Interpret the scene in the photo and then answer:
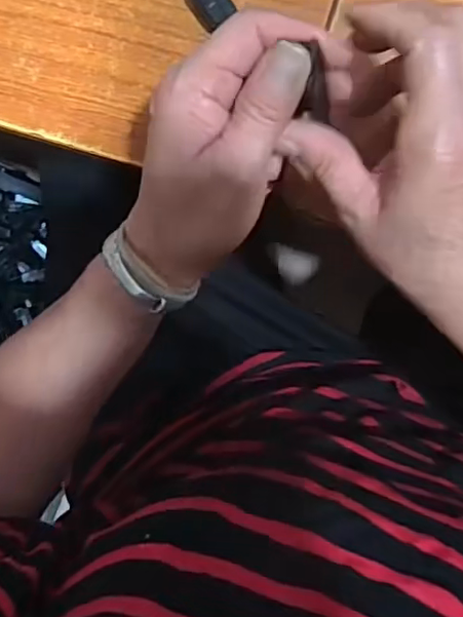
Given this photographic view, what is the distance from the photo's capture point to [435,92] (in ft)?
0.746

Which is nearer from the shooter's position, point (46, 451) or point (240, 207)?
point (240, 207)

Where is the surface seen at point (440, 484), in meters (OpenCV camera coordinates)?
(0.105, 0.086, 0.326)

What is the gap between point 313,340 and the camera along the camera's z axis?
1.600ft

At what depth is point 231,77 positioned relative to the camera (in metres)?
0.244

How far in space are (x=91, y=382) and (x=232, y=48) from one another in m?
0.173

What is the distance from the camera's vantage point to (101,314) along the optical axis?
0.292 metres

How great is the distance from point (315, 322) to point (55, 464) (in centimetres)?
24.5

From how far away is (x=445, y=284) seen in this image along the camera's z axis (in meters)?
0.266

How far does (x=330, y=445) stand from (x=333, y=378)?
0.097m

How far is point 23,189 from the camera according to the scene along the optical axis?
0.676 meters

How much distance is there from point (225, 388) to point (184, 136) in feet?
0.805

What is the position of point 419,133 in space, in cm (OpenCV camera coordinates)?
(7.4, -7.0, 23.4)

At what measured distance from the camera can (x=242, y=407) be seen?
1.386 feet

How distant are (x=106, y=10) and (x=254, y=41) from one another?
161 millimetres

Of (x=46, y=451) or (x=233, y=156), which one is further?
(x=46, y=451)

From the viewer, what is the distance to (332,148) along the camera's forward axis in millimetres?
266

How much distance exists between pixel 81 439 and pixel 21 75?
0.225 metres

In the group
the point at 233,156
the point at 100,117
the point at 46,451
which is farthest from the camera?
the point at 100,117

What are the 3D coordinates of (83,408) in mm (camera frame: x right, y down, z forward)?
(-77, 49, 319)

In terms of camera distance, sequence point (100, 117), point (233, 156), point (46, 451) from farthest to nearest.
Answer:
1. point (100, 117)
2. point (46, 451)
3. point (233, 156)

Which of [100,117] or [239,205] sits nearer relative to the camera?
[239,205]

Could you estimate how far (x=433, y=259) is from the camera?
0.259 metres
